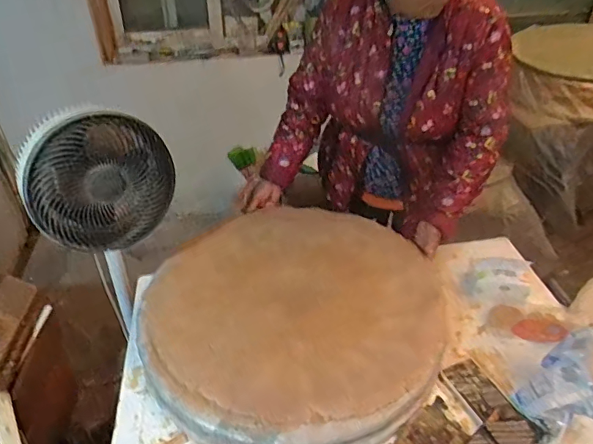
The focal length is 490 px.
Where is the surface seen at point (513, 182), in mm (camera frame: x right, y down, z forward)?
(880, -158, 2003)

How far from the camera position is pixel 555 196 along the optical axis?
6.747 ft

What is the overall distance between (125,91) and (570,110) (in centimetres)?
186.2

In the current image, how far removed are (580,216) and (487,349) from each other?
149.3cm

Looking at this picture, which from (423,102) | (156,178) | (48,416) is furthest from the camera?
(48,416)

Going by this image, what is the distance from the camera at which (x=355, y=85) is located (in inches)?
46.35

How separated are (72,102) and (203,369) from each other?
1.67 metres

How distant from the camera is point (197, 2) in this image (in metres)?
2.12

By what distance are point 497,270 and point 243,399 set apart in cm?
62.7

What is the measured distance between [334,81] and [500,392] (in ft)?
2.55

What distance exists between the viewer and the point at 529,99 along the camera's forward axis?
6.579ft

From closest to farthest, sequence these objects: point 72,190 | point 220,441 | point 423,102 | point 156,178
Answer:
point 220,441 < point 72,190 < point 156,178 < point 423,102

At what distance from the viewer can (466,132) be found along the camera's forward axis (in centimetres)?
116.0

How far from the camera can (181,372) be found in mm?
893

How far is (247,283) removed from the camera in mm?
1096

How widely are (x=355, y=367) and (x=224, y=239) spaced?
1.610 ft

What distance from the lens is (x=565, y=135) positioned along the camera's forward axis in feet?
6.08

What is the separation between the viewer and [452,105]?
113.1 cm

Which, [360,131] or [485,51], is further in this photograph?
[360,131]

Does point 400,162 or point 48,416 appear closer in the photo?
point 400,162

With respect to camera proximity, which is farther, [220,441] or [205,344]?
[205,344]

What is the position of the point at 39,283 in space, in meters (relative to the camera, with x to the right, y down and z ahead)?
(-1.055, 0.251, 1.975)

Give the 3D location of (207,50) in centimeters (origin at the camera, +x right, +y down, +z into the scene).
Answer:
(-40.4, -77.7, 220.5)
